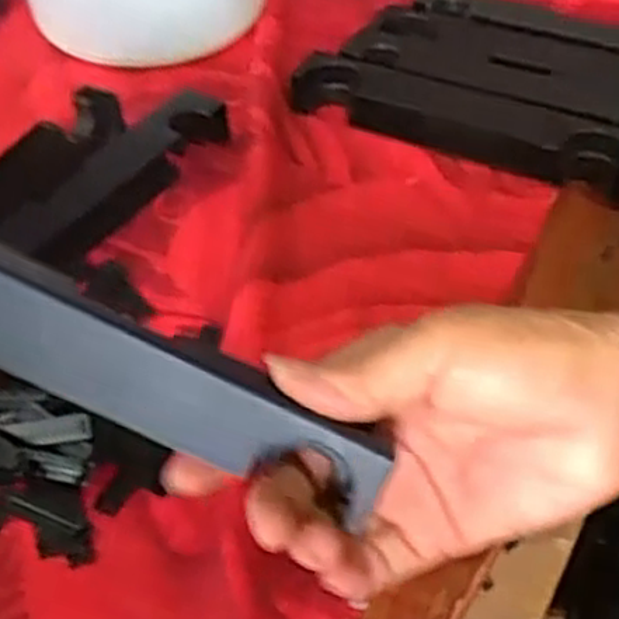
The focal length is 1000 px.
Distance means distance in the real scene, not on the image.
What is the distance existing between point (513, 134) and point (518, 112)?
0.01m

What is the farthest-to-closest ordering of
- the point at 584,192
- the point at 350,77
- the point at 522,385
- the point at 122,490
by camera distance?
the point at 350,77 > the point at 584,192 > the point at 122,490 > the point at 522,385

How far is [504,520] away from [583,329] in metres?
0.07

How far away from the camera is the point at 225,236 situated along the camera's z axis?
502 millimetres

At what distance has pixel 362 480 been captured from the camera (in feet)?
1.03

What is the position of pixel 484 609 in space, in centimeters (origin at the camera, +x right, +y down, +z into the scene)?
(6.9, 11.7, 37.8)

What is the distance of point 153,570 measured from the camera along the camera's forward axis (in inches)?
14.65

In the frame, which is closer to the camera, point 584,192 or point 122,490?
point 122,490

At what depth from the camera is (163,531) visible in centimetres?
38.5

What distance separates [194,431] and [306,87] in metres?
0.31

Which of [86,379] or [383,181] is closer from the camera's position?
[86,379]

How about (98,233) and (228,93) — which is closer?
(98,233)

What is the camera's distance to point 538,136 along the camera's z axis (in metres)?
0.52

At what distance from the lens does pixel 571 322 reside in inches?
12.47

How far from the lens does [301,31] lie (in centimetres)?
65.4

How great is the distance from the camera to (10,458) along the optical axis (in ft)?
1.35

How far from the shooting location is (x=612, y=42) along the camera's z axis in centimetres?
57.5

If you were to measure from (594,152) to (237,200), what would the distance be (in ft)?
0.60

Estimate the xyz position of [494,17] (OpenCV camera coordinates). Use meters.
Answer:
(0.105, -0.163, 0.591)

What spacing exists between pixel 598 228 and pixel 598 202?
0.02 m

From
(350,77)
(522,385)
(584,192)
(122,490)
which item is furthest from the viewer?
(350,77)

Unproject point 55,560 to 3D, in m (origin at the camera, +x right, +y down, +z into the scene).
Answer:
(-0.099, 0.098, 0.382)

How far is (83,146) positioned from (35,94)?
3.38 inches
